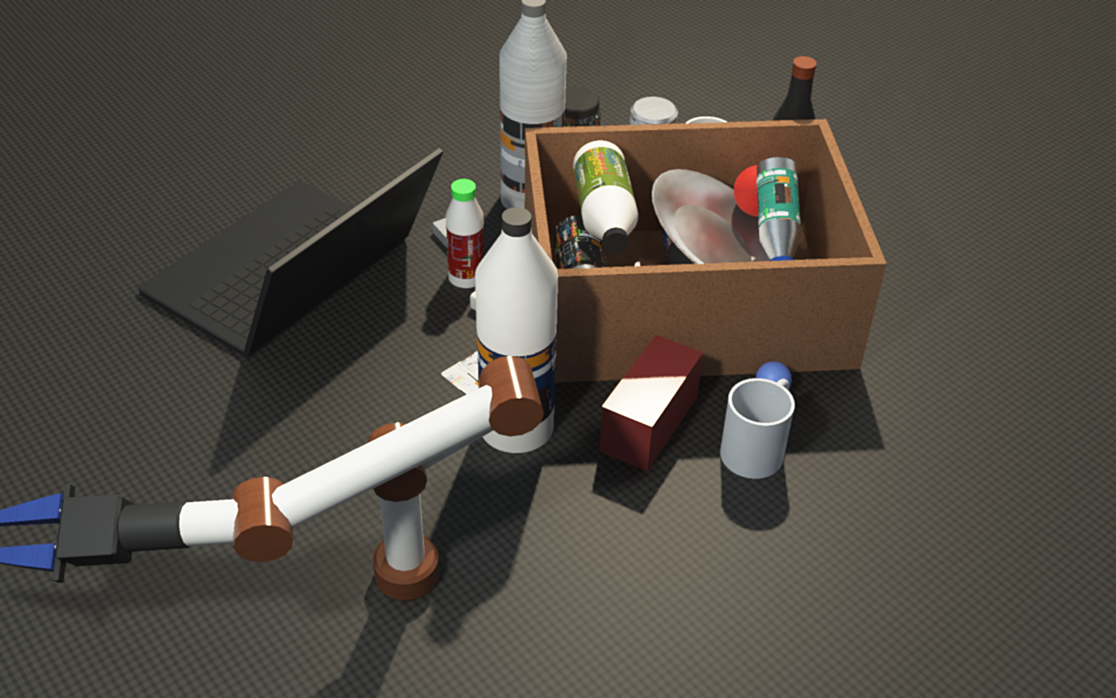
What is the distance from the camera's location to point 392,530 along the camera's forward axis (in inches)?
52.10

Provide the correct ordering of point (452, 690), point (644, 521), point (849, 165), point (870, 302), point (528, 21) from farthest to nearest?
point (849, 165)
point (528, 21)
point (870, 302)
point (644, 521)
point (452, 690)

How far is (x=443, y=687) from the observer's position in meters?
1.307

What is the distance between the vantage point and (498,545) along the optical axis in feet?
4.711

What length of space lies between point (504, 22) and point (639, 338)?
0.885 meters

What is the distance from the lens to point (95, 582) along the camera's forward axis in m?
1.389

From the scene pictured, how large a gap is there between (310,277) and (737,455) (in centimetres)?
55.5

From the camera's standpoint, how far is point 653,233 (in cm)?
183.5

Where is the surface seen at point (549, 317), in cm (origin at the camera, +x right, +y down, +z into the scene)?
(-0.9, -3.4, 141.5)

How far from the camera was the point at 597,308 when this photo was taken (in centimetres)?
154.3

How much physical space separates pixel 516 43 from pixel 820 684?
0.880 meters

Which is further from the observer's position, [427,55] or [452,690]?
[427,55]

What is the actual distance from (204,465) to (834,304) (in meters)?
0.759

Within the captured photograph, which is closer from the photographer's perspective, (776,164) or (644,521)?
(644,521)

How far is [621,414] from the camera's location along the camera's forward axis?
1.481 m

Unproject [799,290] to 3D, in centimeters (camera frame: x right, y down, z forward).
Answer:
(28.3, -6.9, 155.1)

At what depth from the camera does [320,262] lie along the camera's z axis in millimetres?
1593
